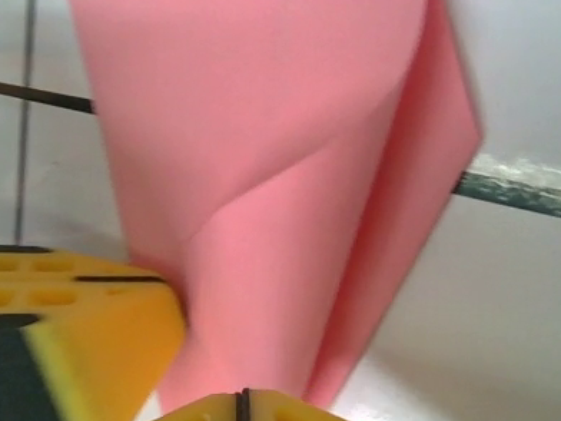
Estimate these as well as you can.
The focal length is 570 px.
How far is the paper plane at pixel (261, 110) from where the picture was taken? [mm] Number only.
120
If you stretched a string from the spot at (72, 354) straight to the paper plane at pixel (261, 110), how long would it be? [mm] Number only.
62
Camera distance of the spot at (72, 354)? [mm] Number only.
104
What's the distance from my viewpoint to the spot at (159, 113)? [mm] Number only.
139
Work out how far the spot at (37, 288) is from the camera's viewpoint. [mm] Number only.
118
